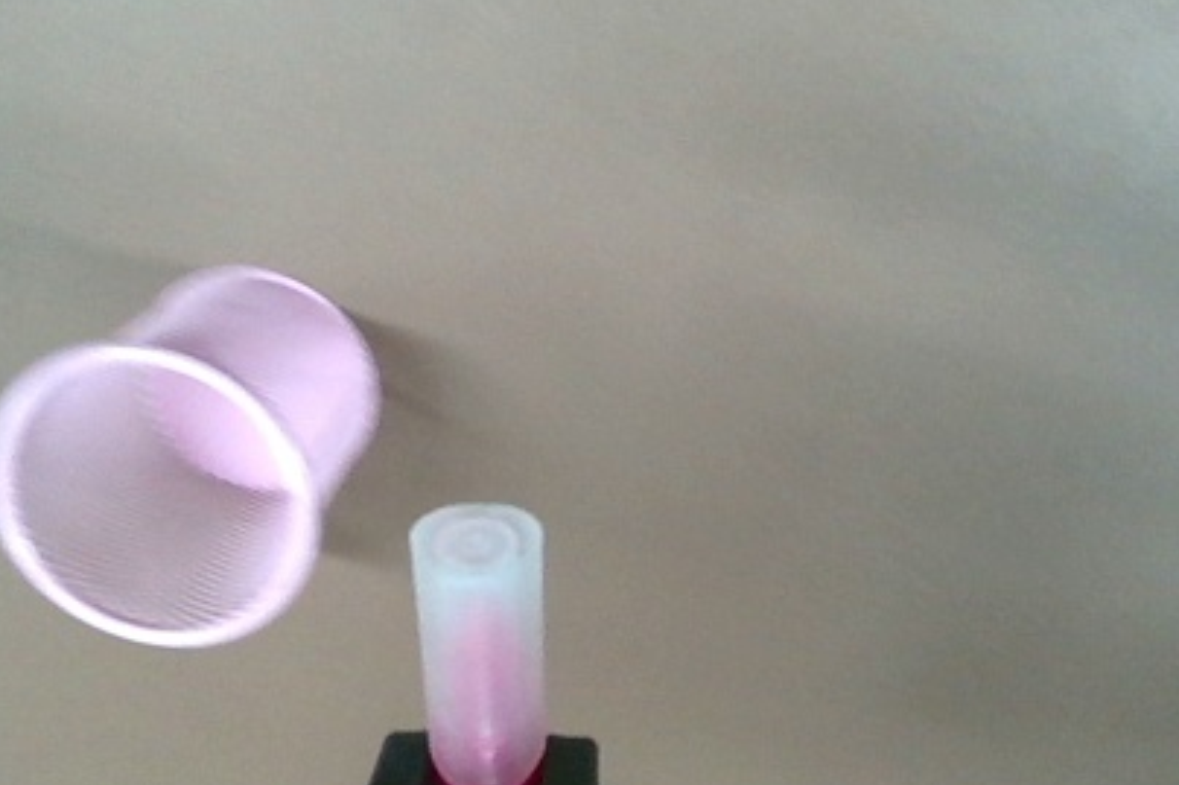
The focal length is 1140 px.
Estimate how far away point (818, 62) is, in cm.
34.5
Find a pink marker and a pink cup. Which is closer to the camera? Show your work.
Pink marker: pixel (474, 553), depth ~ 13.2 cm
Pink cup: pixel (161, 465), depth ~ 38.9 cm
Compare the depths: 13.2 < 38.9
Answer: pink marker
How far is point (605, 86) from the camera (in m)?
0.352
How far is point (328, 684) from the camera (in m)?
0.438
